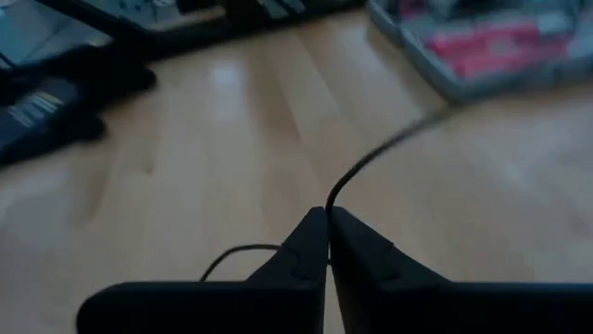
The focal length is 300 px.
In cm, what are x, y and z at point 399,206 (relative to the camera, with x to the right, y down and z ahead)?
(6.5, 2.5, 19.3)

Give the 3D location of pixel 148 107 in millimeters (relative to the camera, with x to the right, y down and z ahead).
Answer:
(-171, -69, 339)

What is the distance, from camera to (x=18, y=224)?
238 millimetres

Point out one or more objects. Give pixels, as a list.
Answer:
- long thin black cord (371, 153)

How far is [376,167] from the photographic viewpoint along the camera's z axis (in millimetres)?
220

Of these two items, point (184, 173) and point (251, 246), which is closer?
point (251, 246)

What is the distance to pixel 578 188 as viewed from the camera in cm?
18.2

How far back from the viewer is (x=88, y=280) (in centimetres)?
19.1

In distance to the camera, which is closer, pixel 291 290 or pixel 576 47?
pixel 291 290

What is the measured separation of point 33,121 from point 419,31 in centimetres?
41.8

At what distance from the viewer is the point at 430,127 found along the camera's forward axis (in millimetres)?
241

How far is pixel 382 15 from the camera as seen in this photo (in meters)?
0.36

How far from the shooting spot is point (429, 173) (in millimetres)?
209

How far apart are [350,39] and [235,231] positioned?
292mm

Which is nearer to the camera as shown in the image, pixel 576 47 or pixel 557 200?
pixel 557 200

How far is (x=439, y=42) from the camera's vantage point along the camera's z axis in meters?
0.29

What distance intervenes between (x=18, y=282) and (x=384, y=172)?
0.848 ft

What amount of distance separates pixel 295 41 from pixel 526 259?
349 mm
